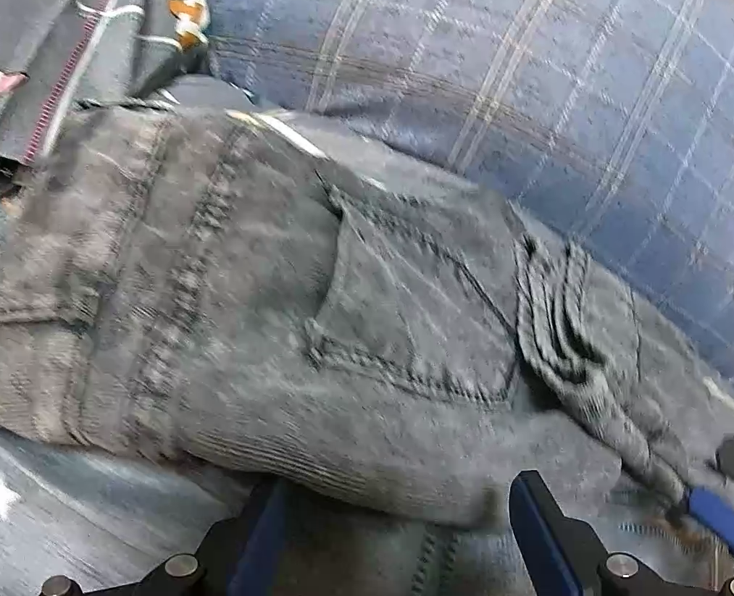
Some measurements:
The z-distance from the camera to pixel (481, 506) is 14 centimetres.
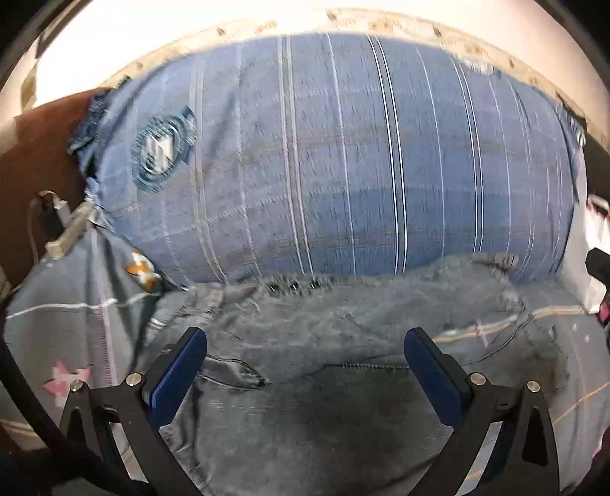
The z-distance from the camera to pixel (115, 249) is 32 centimetres.
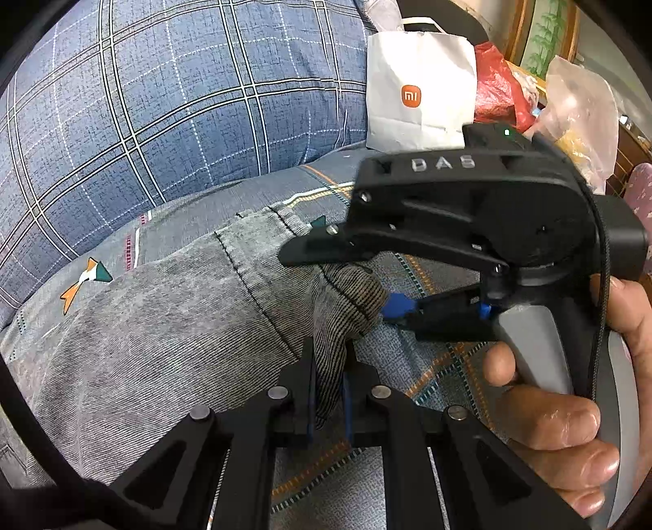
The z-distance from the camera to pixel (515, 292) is 9 centimetres.
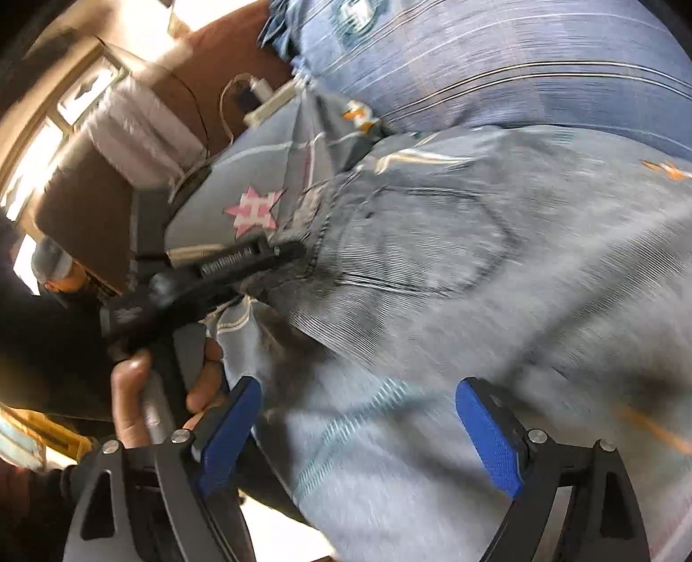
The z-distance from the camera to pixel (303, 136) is 43 centimetres.
